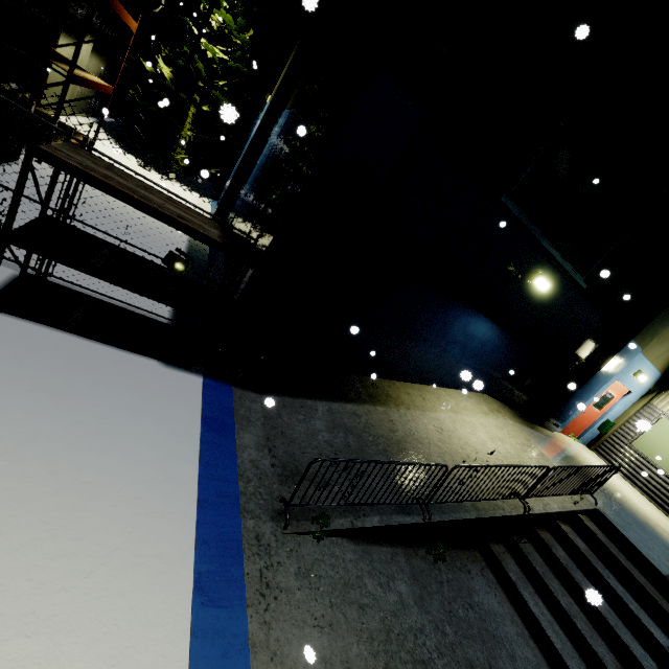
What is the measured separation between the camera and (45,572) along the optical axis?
2490mm

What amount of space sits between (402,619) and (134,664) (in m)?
2.87

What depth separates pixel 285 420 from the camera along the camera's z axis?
555 cm

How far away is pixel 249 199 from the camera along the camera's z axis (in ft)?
36.8

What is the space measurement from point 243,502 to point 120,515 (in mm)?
1269

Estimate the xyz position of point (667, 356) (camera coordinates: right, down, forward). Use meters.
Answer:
(10.89, 0.74, 10.95)

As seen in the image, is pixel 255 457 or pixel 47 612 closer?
pixel 47 612

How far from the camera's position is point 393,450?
5934 millimetres

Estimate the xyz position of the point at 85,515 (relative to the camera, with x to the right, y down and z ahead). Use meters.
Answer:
(-2.18, 1.59, 2.93)

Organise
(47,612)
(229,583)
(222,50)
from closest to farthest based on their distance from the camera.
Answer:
(47,612), (229,583), (222,50)

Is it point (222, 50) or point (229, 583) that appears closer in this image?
point (229, 583)

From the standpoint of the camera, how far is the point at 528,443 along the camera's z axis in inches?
314

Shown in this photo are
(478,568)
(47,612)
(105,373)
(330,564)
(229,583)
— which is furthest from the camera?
(478,568)

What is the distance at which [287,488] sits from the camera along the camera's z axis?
4441mm

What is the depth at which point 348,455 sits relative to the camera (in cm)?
540

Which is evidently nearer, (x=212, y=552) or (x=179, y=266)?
(x=212, y=552)

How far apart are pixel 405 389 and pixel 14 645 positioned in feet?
23.0

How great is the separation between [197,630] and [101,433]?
2147mm

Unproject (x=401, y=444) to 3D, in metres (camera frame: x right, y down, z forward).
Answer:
(1.24, 2.03, 6.15)

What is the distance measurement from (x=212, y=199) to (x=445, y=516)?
18186 millimetres

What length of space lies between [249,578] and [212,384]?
112 inches

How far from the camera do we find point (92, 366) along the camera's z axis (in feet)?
14.1

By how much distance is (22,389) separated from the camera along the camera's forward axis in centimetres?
351
